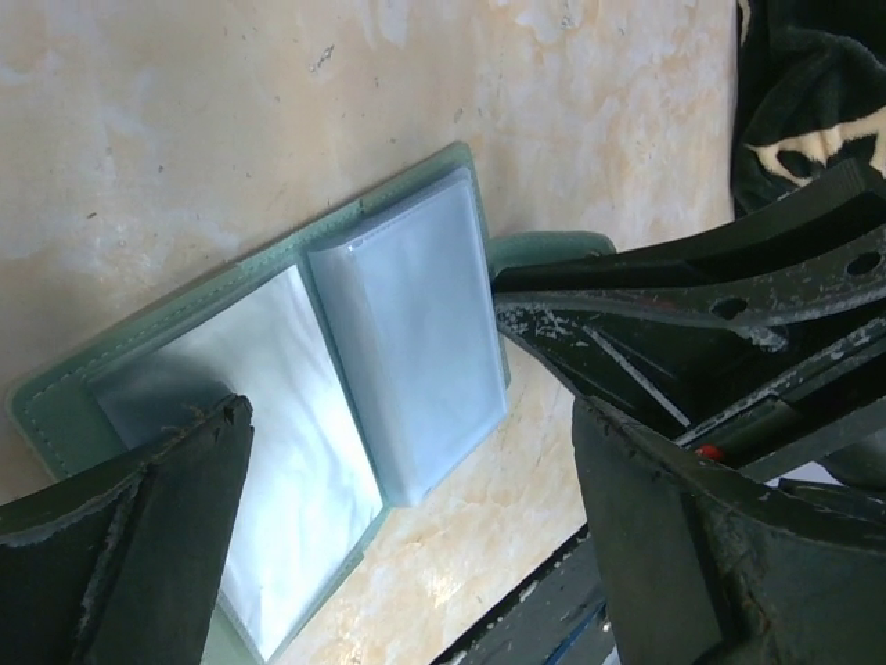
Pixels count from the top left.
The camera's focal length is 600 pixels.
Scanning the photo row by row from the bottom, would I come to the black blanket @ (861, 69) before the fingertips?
no
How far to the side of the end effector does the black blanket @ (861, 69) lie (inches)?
right: 12.1 in
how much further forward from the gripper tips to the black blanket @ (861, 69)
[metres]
0.314 m
